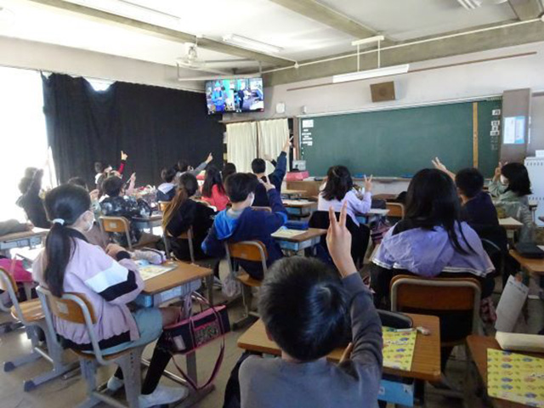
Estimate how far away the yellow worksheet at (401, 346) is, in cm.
122.8
